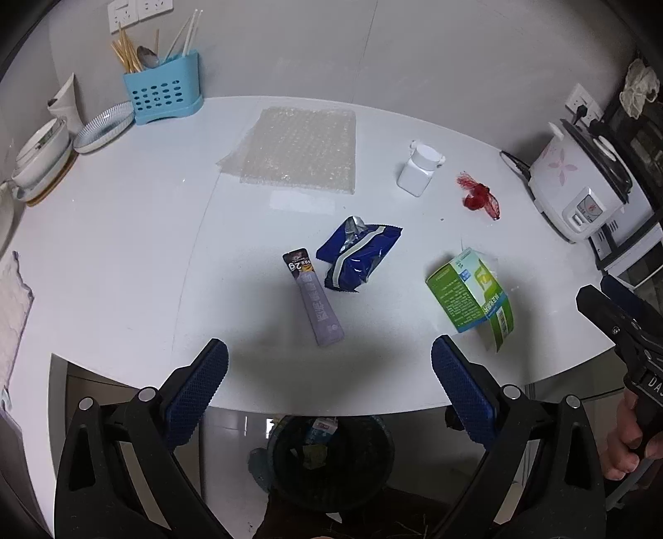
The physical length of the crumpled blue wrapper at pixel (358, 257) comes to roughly 0.084 m.
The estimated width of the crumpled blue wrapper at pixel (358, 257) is 0.056 m.
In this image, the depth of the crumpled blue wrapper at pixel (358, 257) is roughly 0.246 m.
